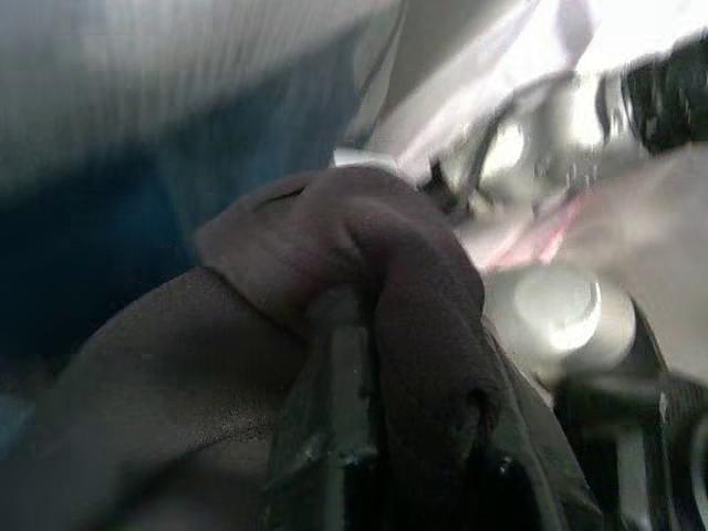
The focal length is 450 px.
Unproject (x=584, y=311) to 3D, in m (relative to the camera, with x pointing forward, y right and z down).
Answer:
(0.307, 0.155, 0.031)

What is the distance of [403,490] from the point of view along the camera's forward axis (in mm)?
59

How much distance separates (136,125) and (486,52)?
359mm

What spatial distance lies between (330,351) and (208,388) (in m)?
0.04

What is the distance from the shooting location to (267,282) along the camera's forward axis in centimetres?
9.5

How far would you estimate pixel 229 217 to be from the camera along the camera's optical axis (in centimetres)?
11.6

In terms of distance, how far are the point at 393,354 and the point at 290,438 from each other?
0.73 inches

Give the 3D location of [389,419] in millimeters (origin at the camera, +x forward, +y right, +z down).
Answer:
(62, 4, 21)

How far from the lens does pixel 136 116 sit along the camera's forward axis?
0.582 ft

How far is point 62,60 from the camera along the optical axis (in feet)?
0.44

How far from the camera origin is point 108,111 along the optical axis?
166mm

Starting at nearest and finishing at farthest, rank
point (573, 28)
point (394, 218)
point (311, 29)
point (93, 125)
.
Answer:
point (394, 218)
point (93, 125)
point (311, 29)
point (573, 28)

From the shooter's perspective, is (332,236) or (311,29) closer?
(332,236)

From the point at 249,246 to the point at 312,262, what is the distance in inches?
0.68

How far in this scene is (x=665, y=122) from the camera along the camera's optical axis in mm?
249

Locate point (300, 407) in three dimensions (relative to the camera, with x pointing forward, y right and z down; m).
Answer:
(0.065, -0.008, 0.020)

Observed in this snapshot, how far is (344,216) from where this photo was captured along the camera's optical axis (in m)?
0.09

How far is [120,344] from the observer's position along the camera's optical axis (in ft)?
0.33

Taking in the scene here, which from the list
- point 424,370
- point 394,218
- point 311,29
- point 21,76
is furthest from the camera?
point 311,29

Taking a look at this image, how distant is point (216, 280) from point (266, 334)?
0.02 meters

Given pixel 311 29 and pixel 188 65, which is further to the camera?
pixel 311 29

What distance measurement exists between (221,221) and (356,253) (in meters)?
0.05

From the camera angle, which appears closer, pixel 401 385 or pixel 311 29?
pixel 401 385
